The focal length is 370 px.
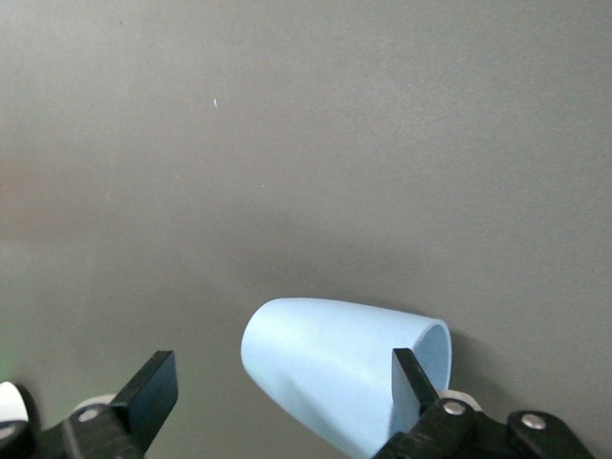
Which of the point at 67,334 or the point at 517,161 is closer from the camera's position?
the point at 517,161

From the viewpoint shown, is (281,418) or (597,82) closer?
(597,82)

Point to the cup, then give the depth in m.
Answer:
(335, 367), 0.172 m

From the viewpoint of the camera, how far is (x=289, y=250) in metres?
0.273

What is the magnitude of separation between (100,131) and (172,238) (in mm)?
180

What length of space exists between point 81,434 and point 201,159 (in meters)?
0.262

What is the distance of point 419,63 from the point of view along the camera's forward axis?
22.2 centimetres

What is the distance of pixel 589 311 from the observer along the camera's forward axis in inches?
6.90

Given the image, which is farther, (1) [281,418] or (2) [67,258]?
(2) [67,258]

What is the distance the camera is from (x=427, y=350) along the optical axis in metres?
0.192

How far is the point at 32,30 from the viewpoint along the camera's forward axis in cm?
52.5

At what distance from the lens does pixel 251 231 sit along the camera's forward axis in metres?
0.294

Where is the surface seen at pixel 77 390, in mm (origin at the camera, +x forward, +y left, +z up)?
(443, 278, -189)

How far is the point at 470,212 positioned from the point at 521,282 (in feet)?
0.146

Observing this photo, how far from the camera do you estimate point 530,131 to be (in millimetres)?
190

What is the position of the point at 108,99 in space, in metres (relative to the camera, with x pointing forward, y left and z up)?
(0.412, 0.225, 0.150)

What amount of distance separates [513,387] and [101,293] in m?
0.407

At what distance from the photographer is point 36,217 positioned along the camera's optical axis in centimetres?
51.3
